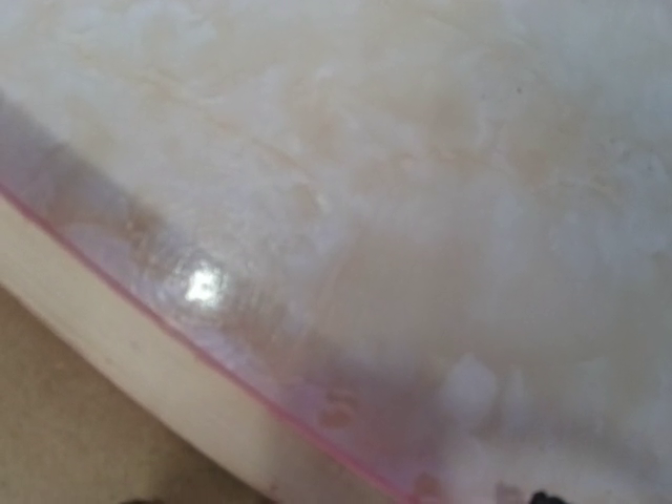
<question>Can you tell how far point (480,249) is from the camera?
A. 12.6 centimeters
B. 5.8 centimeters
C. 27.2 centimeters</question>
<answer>A. 12.6 centimeters</answer>
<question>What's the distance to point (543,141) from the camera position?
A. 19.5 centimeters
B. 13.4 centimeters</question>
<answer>B. 13.4 centimeters</answer>
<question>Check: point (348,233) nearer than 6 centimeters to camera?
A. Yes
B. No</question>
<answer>B. No</answer>
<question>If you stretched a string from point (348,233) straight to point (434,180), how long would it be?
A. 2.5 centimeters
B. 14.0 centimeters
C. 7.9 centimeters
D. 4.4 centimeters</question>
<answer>A. 2.5 centimeters</answer>
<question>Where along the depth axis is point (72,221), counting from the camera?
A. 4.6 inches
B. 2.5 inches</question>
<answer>A. 4.6 inches</answer>
